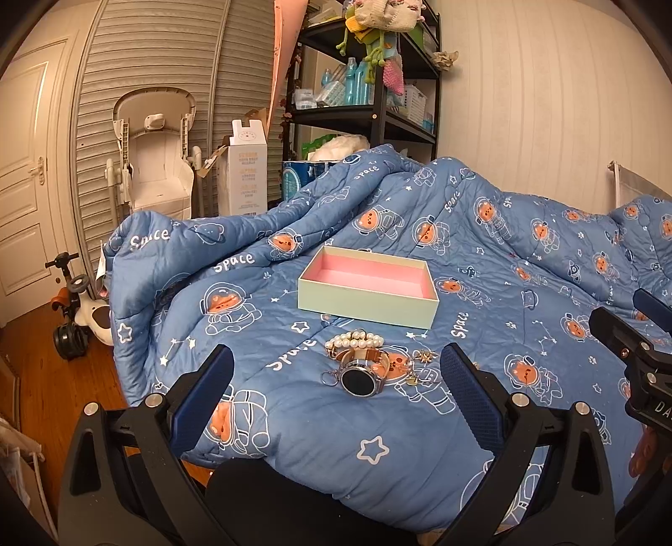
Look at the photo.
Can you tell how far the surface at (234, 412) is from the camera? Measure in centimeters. approx. 20.7 centimeters
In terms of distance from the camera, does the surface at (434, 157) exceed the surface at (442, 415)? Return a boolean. true
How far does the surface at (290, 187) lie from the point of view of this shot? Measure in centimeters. approx. 78.5 centimeters
